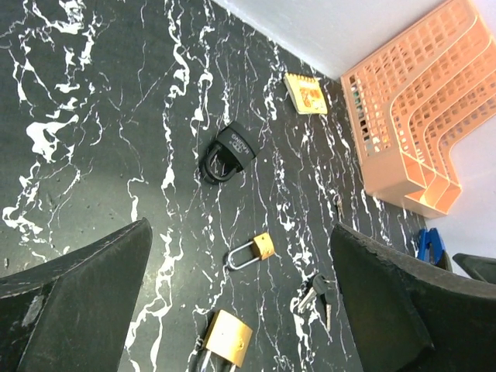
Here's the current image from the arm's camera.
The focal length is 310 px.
- Would a robot be mistaken if it reported that the key @ [319, 282] appears right of the small brass padlock @ [228, 337] in the camera image?
[a] no [b] yes
- [a]
- If a box is put right beside the key @ [319, 282] on its left-hand side in the picture, is it horizontally closer to the small brass padlock @ [228, 337] than the key @ [319, 282] is?
[a] no [b] yes
- [b]
